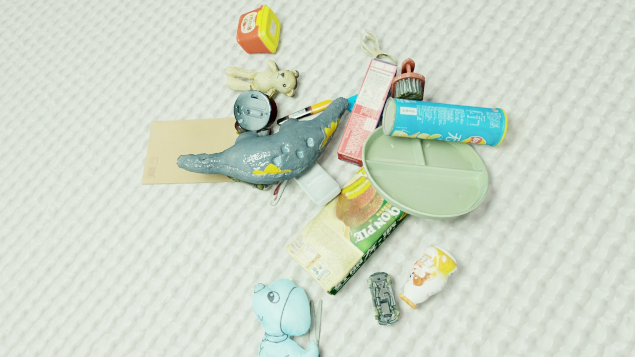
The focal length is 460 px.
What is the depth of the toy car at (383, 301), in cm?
78.3
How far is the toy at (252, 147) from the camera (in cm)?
86.6
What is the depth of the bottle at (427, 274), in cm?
76.7
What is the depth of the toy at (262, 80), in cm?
97.4
